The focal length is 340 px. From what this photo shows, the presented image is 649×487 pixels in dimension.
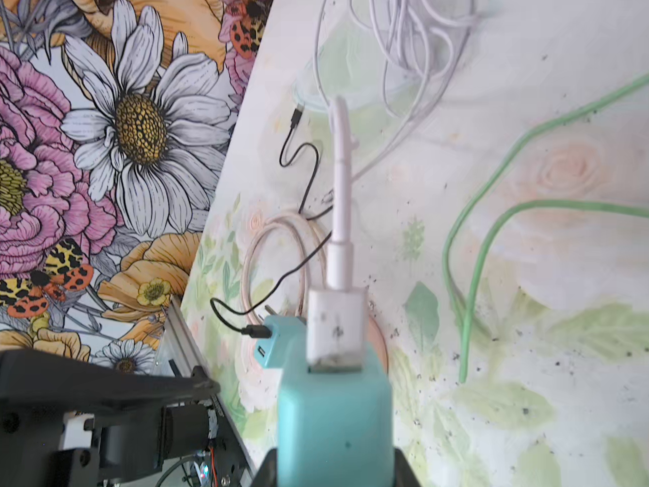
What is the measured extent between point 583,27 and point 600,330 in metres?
0.178

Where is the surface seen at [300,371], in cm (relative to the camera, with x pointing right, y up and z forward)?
(-0.6, -2.8, 7.6)

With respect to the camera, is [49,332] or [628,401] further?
[49,332]

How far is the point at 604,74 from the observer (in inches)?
8.08

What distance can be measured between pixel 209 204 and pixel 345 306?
2.203 ft

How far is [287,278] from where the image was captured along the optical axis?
0.410 metres

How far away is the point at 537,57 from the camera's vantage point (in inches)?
9.38

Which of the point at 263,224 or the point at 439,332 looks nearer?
the point at 439,332

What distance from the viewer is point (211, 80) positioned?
63.4 centimetres

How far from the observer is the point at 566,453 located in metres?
0.175

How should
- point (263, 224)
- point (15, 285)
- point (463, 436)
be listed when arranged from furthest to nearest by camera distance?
1. point (15, 285)
2. point (263, 224)
3. point (463, 436)

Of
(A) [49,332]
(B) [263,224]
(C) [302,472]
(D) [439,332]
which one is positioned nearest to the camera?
(C) [302,472]

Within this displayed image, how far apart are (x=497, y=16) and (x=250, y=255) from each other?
0.363 metres

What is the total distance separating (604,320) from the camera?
0.177 meters

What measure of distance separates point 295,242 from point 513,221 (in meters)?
0.250

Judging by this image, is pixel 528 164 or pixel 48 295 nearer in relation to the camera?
pixel 528 164

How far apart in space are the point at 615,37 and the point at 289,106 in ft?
1.195

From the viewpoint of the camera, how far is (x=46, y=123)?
1.739 feet

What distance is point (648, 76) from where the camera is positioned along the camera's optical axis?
18.8cm

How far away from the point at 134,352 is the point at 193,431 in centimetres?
37.1

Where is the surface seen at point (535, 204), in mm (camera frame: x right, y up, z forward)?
(138, 23, 217)

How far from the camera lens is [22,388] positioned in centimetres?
13.4

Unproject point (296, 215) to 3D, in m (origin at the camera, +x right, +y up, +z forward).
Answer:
(-0.033, 0.028, 0.406)
